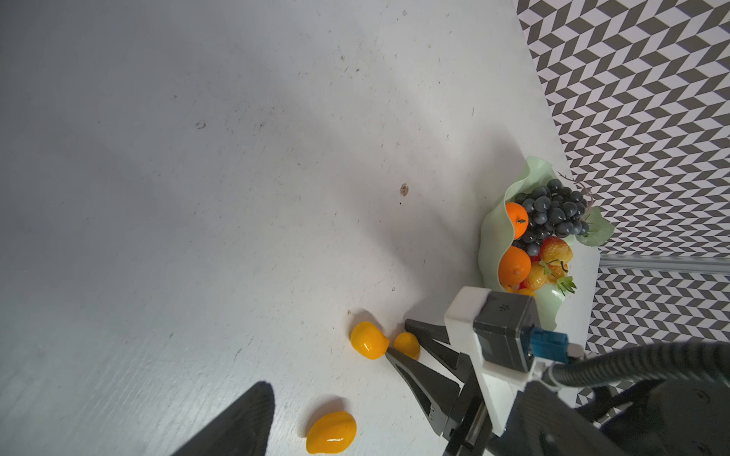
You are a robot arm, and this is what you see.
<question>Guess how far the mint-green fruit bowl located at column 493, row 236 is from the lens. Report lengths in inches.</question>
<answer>11.8 inches</answer>
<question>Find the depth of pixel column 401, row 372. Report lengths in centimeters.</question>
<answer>23.4 centimeters</answer>
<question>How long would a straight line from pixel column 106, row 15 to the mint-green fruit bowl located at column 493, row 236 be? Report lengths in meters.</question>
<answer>0.331 meters</answer>
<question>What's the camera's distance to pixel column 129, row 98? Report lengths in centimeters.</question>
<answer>13.2 centimeters</answer>
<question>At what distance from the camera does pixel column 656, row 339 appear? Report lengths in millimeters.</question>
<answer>684 millimeters</answer>
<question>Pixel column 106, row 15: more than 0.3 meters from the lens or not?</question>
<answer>No</answer>
